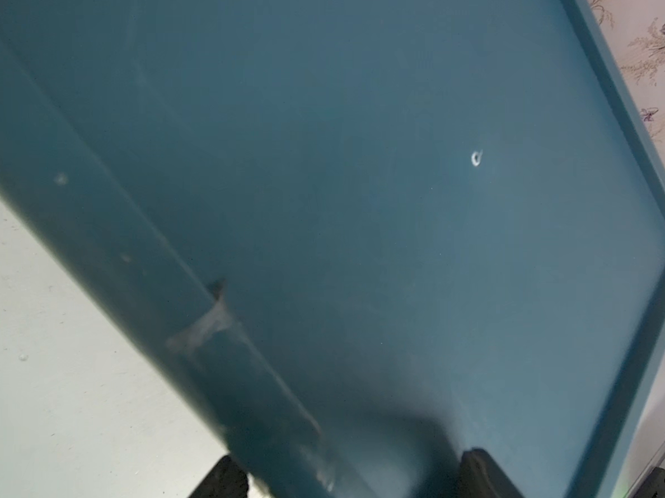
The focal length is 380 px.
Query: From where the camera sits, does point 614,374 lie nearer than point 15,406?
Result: yes
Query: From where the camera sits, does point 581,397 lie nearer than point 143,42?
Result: no
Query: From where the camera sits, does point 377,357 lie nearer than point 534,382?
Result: yes
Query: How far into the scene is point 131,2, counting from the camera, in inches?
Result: 3.0
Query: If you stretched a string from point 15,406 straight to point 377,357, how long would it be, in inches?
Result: 9.7
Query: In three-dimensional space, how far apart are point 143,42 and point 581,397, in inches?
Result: 6.0
